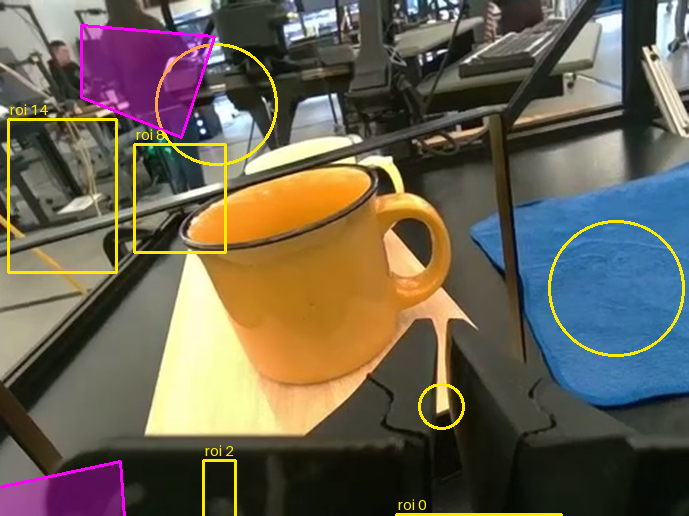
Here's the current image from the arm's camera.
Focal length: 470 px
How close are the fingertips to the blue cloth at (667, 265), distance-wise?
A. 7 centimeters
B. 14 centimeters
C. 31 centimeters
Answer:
C
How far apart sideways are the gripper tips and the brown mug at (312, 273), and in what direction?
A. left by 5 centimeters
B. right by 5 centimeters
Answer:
A
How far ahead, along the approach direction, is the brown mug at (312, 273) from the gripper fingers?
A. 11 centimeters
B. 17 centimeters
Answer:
A
